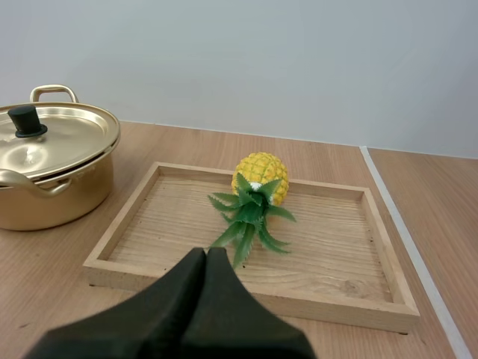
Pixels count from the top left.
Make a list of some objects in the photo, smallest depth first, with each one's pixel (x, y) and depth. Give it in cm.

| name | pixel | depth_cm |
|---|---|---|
| gold metal pot | [56, 165] | 25.1 |
| wooden tray | [343, 266] | 26.4 |
| yellow toy pineapple | [260, 182] | 27.4 |

